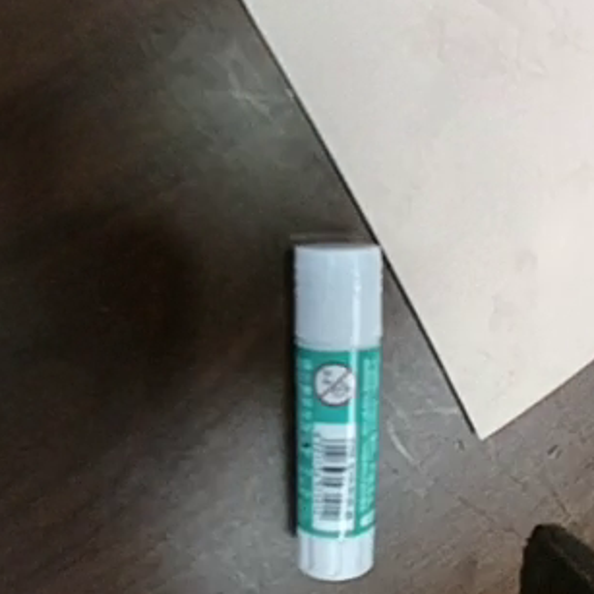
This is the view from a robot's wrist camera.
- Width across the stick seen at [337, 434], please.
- About 1.9 centimetres
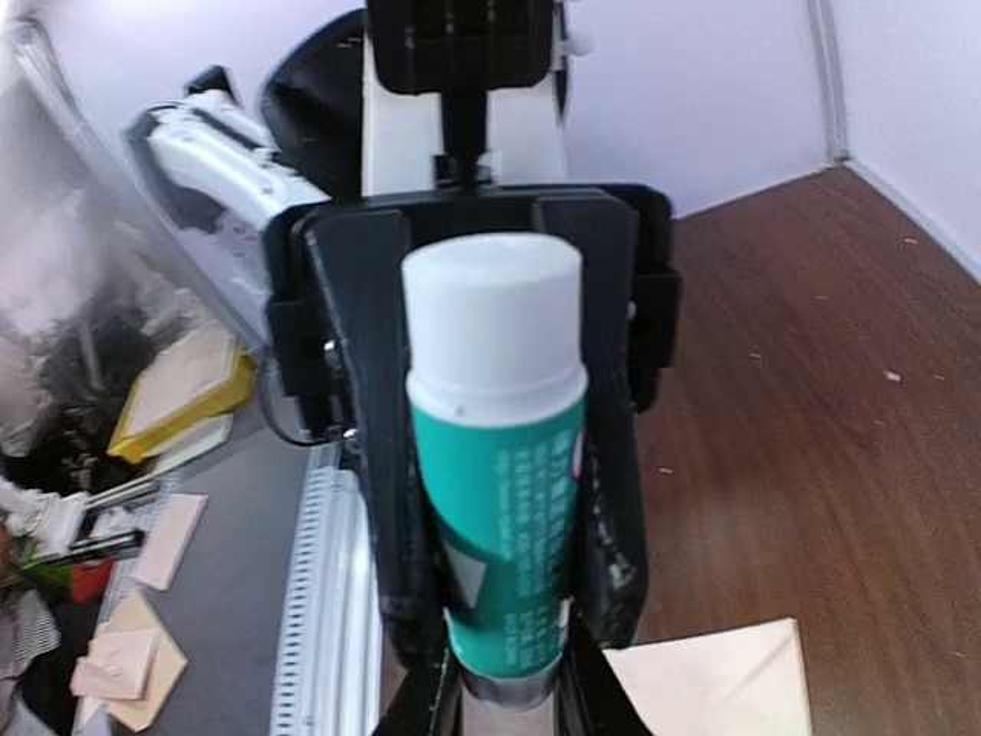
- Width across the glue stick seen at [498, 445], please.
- About 1.8 centimetres
